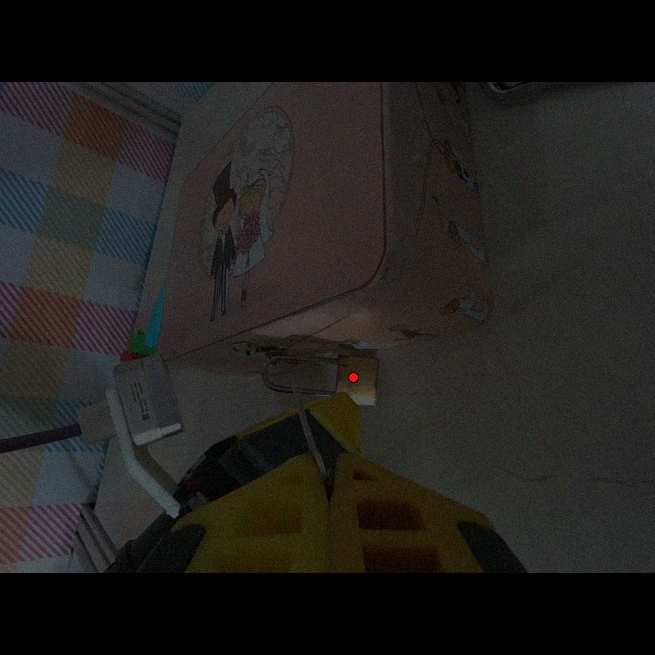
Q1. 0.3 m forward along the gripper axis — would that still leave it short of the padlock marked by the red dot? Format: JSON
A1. {"estimate": false}

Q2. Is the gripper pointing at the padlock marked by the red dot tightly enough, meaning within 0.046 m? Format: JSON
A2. {"estimate": false}

